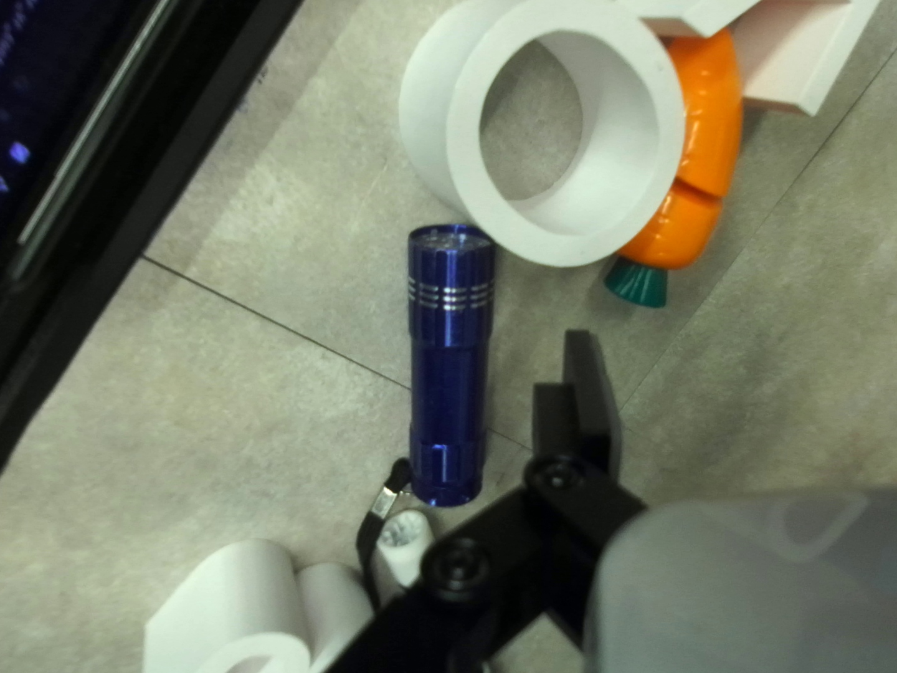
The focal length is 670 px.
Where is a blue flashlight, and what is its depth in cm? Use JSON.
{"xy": [448, 373], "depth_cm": 19.5}
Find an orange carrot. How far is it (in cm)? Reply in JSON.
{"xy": [712, 126], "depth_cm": 18.6}
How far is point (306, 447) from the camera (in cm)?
21.2
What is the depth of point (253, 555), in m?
0.212
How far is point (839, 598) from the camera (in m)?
0.068
